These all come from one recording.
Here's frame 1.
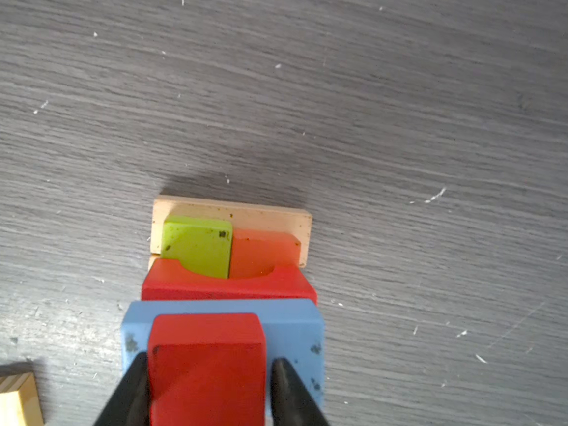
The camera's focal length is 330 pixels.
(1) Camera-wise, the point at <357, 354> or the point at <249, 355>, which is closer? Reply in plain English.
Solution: The point at <249, 355> is in front.
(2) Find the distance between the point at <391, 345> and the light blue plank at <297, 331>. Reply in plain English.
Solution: Somewhere around 4.5 inches.
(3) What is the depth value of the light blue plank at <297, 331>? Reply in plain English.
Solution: Estimated at 4.0 inches.
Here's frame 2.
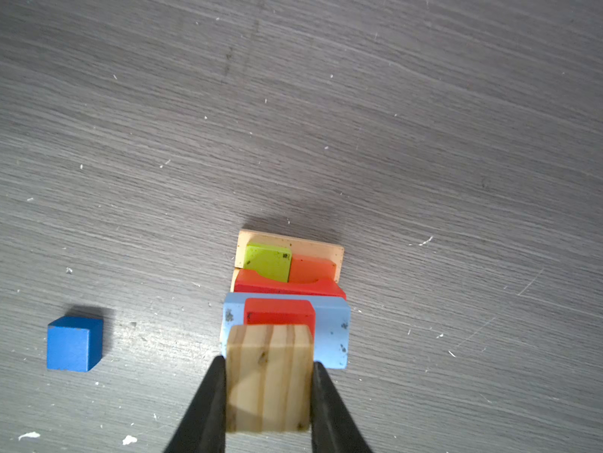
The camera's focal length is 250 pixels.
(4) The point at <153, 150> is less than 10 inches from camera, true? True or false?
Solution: true
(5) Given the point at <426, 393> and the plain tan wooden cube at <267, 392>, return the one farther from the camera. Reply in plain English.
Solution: The point at <426, 393>, I'd say.
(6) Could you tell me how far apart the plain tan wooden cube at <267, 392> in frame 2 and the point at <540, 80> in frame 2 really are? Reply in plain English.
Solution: Somewhere around 10.5 inches.
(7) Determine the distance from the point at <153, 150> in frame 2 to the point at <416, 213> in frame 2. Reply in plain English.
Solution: Around 7.8 inches.
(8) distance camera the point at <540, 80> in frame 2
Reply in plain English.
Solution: The camera is 8.0 inches from the point at <540, 80> in frame 2.
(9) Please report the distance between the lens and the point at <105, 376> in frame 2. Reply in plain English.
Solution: The point at <105, 376> in frame 2 sits about 7.2 inches away.
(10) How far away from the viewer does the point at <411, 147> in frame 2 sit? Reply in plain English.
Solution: Approximately 7.7 inches.
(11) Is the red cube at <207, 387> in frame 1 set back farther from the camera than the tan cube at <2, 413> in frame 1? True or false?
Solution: false
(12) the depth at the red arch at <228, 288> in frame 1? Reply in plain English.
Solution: About 4.6 inches from the camera.
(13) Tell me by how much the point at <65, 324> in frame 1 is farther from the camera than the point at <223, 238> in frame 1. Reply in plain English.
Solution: 0.8 inches more distance.
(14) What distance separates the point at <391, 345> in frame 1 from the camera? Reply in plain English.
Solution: That's 7.8 inches.
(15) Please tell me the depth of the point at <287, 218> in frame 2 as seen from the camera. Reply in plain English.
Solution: It's 7.4 inches away.
